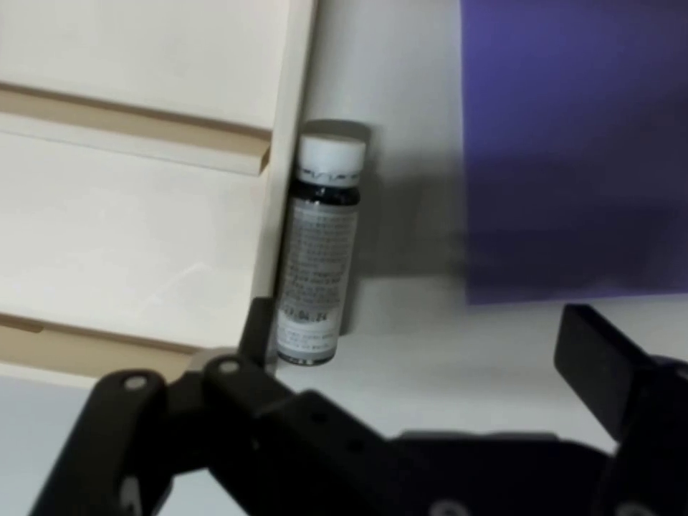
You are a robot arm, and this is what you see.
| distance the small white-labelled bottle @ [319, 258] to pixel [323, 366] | 56mm. |
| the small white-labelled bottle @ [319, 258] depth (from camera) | 171mm. |
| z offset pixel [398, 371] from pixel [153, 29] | 41mm. |
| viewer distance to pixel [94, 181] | 182mm. |
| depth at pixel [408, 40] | 169mm. |
